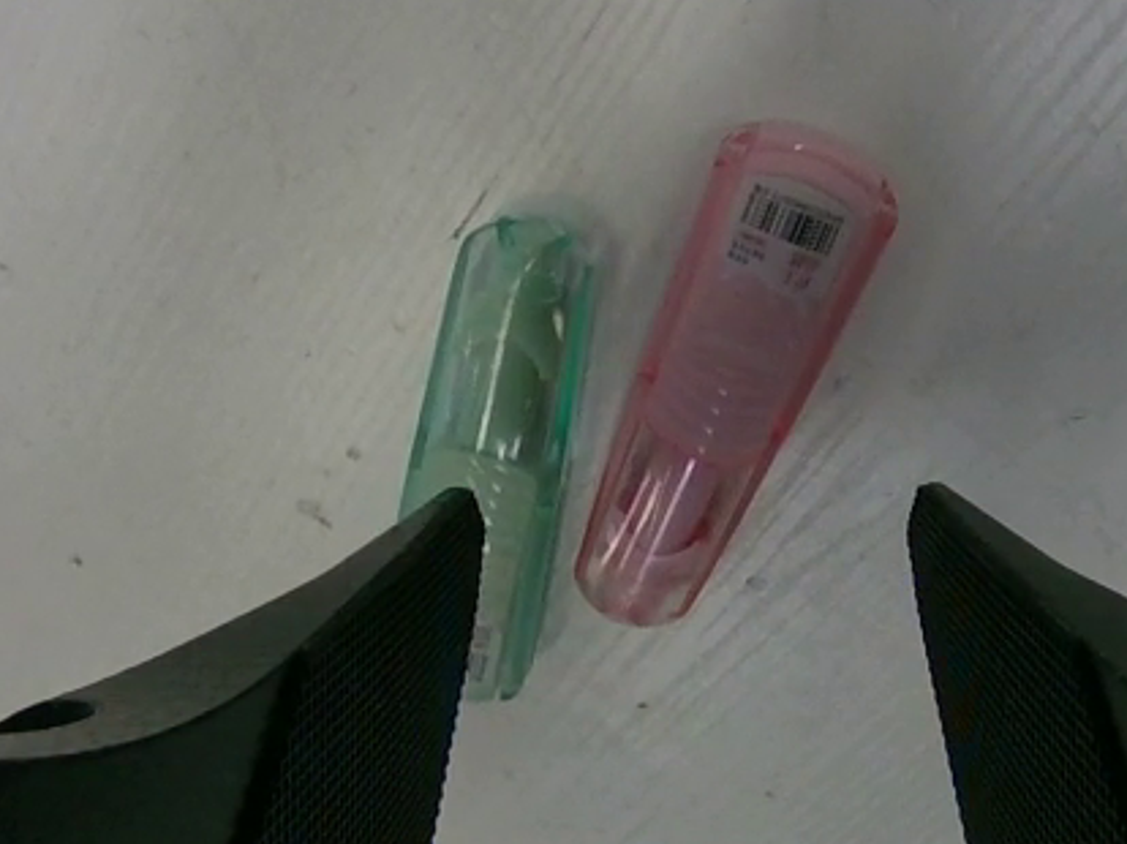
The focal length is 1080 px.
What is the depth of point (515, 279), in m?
0.16
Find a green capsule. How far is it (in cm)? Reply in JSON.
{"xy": [510, 436], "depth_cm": 16.3}
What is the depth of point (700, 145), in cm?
15.7
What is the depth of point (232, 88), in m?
0.16
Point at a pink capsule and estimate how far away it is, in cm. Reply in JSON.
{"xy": [733, 368], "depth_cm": 15.3}
